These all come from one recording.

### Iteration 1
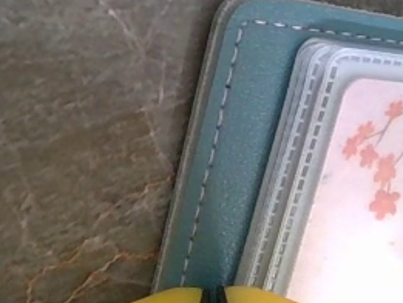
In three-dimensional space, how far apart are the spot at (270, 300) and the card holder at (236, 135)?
1 inch

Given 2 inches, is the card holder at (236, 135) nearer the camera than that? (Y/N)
N


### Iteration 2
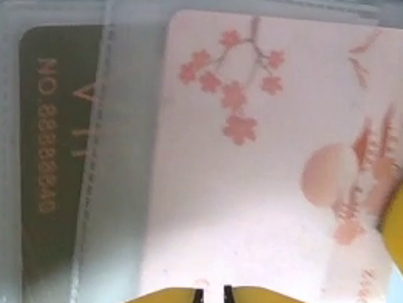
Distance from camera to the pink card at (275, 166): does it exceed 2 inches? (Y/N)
Y


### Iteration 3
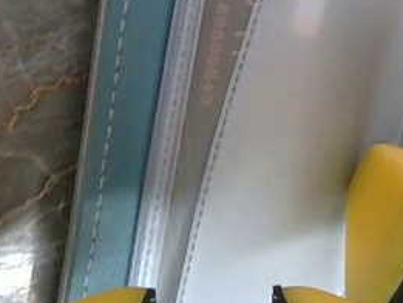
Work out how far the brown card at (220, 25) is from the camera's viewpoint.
4 inches

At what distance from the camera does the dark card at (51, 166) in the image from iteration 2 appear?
4 inches

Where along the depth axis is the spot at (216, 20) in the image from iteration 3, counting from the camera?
4 inches

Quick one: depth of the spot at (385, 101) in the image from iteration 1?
4 inches

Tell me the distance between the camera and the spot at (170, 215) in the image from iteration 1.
4 inches

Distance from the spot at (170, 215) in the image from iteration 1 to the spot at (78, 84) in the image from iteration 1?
1 inch

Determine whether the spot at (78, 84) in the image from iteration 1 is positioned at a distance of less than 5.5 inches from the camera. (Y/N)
Y

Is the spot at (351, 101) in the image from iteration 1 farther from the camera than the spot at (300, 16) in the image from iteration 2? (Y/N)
N

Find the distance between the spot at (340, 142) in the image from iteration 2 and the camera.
5 inches

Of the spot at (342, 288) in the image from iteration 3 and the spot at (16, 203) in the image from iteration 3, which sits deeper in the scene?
the spot at (342, 288) in the image from iteration 3

